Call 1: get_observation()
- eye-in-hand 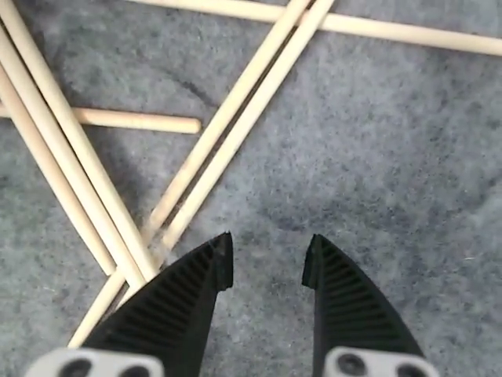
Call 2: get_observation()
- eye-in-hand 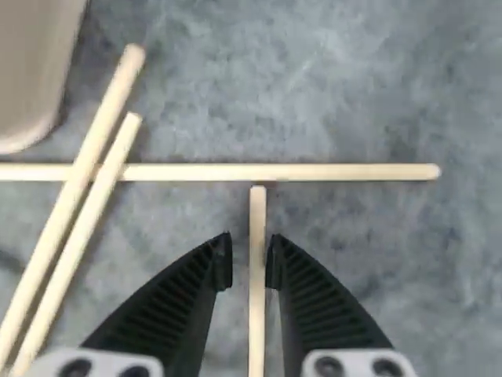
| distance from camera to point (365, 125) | 12.3 centimeters |
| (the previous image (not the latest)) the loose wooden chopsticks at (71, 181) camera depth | 12.3 centimeters |
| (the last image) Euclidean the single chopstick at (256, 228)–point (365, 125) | 5.2 centimeters |
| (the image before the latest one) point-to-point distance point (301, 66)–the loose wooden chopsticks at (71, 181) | 9.3 centimeters |
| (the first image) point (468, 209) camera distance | 14.4 centimeters |
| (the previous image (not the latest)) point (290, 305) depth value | 14.5 centimeters |
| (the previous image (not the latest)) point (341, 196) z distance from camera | 14.1 centimeters |
